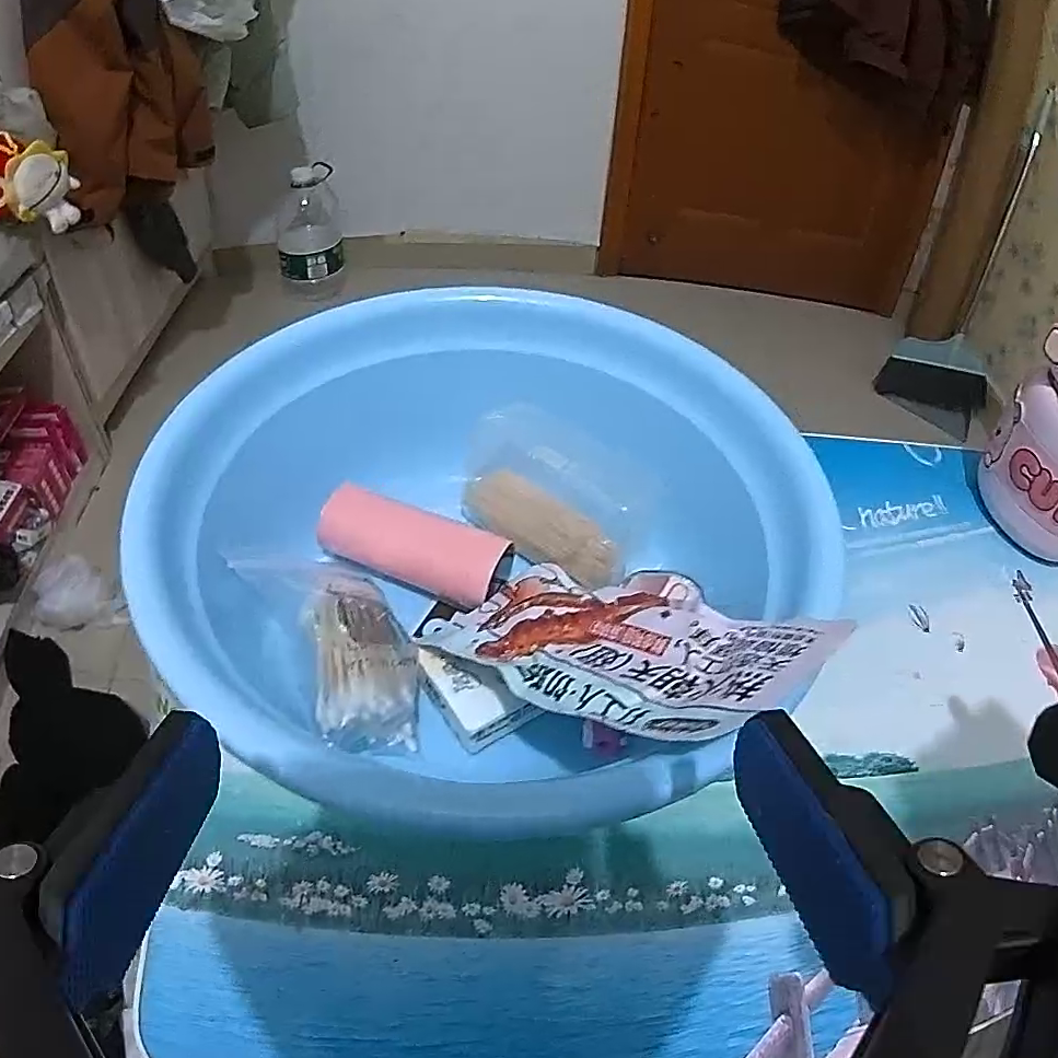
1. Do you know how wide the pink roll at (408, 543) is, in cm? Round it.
I'd estimate 3 cm.
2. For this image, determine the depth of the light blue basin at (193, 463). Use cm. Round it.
Around 24 cm.
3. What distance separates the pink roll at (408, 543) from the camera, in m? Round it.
Somewhere near 0.29 m.
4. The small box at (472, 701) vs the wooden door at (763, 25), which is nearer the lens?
Pretty sure it's the small box.
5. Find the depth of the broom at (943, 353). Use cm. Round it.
Maybe 125 cm.
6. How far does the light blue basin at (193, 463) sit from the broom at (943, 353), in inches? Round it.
I get 63 in.
